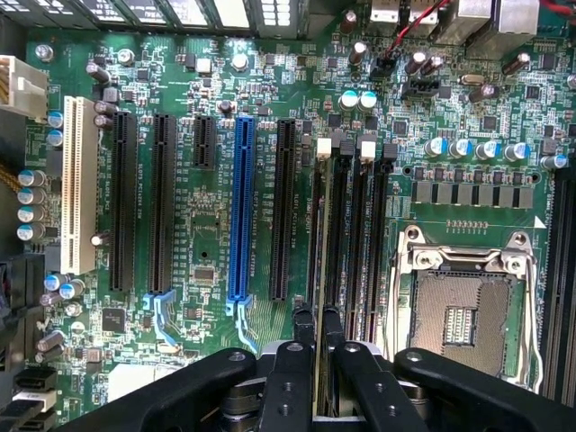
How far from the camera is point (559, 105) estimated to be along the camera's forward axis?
0.18m

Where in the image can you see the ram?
(318, 369)

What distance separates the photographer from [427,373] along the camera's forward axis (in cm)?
9.5

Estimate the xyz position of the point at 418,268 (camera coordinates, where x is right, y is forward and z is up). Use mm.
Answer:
(66, 179, -25)

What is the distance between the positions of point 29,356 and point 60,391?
0.03 metres

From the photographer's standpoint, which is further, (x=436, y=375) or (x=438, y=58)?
(x=438, y=58)

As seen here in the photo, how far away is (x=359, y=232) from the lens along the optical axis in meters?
0.18

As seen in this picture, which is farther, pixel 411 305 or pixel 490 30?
pixel 411 305

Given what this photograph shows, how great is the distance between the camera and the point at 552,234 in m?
0.18

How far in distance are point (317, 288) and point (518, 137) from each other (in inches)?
5.08

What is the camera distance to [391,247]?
0.18 meters

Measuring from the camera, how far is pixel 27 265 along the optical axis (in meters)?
0.17

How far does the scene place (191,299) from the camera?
0.609 ft

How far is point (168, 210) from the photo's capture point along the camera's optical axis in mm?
179

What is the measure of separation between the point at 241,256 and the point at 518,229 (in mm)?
143

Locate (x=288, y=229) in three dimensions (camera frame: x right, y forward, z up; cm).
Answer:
(0.1, 17.9, -0.4)

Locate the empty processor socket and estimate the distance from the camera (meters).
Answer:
(463, 316), 0.183 meters

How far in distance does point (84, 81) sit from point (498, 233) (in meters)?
0.23

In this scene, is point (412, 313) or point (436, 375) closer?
point (436, 375)
